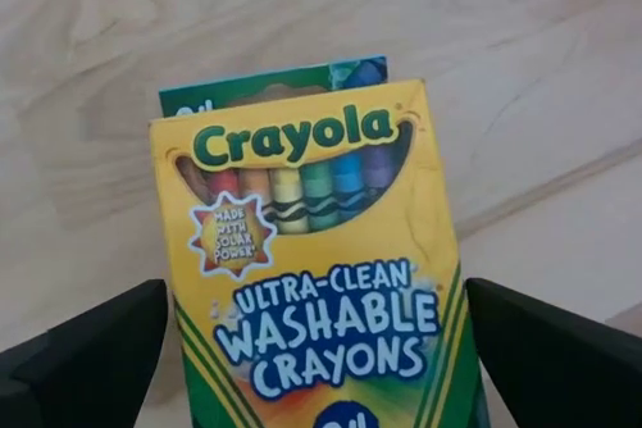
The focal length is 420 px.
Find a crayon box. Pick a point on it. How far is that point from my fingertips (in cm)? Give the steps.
Where the fingertips would meet: pixel (318, 300), depth ≈ 11.0 cm
Crayon box: pixel (308, 249), depth ≈ 9.8 cm
Ahead = object depth - fingertip depth = 9.8 - 11.0 = -1.2 cm
Right of the fingertips ≈ -0.3 cm
Down from the fingertips ≈ -1.4 cm
Total distance = √(ahead² + right² + down²) = √((-1.2)² + (-0.3)² + (-1.4)²) = 1.9 cm
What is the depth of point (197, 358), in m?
0.094
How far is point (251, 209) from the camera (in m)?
0.100
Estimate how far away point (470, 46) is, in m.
0.134
